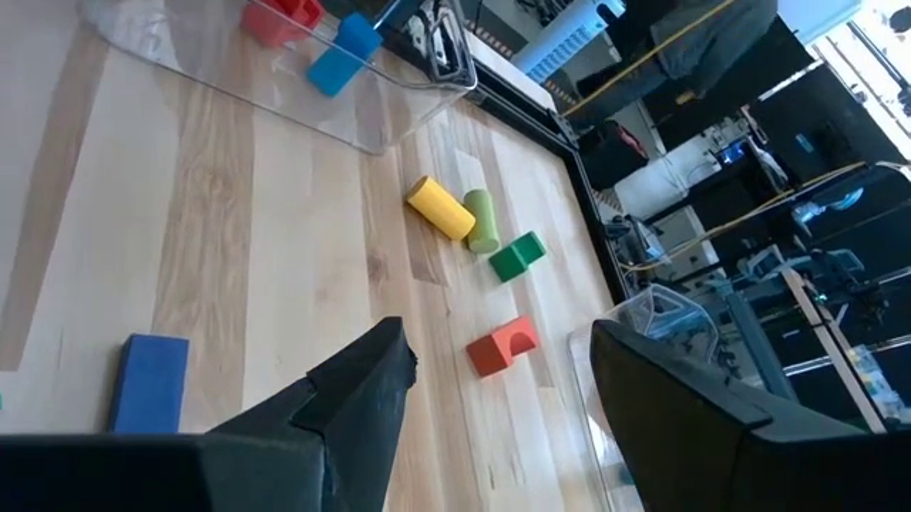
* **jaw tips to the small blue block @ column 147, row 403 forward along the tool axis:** 7 centimeters
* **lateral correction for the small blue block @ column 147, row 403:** left
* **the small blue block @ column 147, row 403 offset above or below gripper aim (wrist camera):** down: 7 centimeters
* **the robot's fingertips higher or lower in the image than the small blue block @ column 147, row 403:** higher
